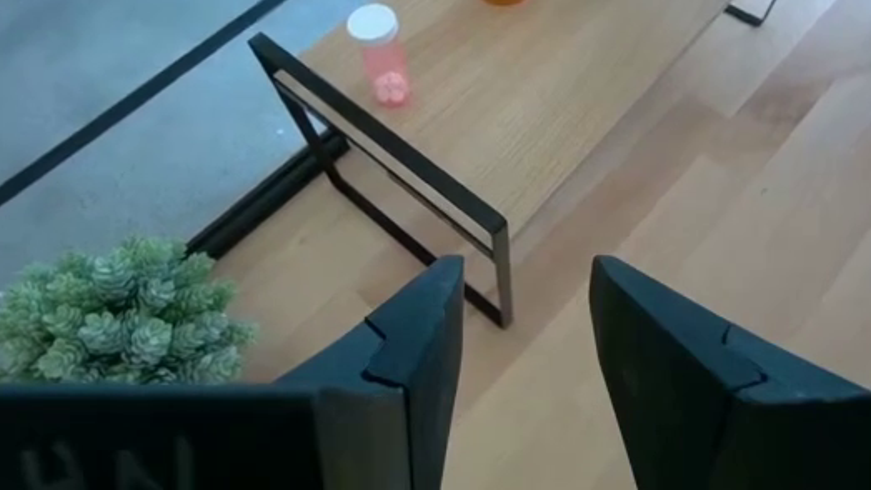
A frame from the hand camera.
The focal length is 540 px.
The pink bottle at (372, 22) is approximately 2 cm in width.
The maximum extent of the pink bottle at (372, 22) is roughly 6 cm.
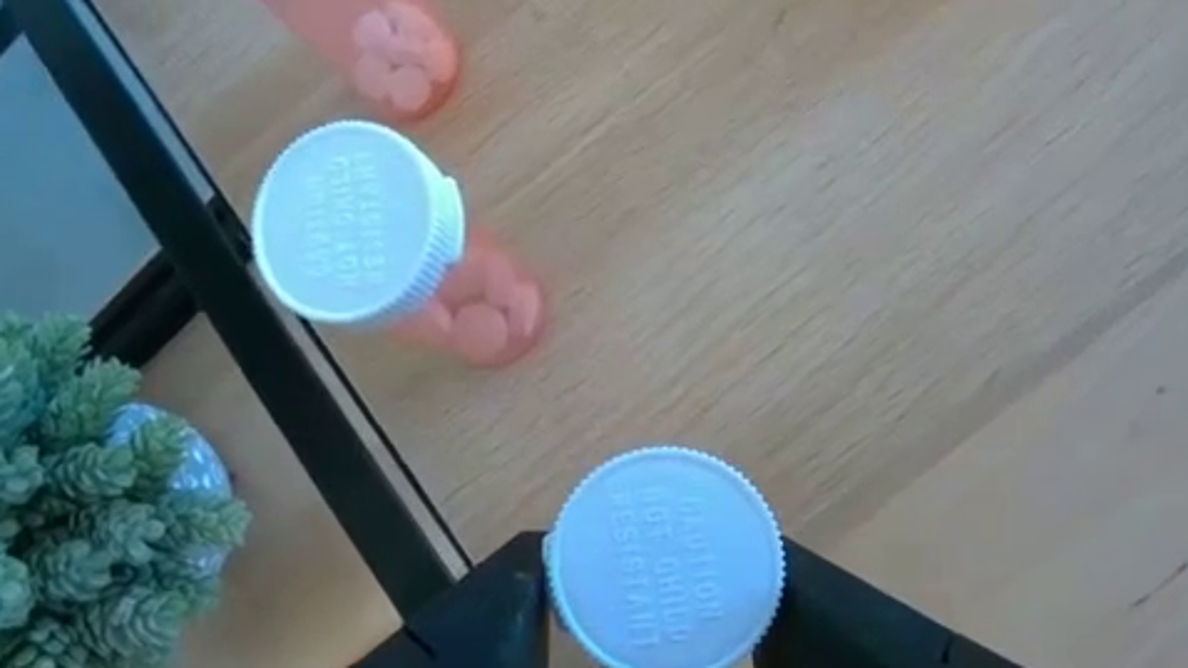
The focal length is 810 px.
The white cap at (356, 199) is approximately 3 cm in width.
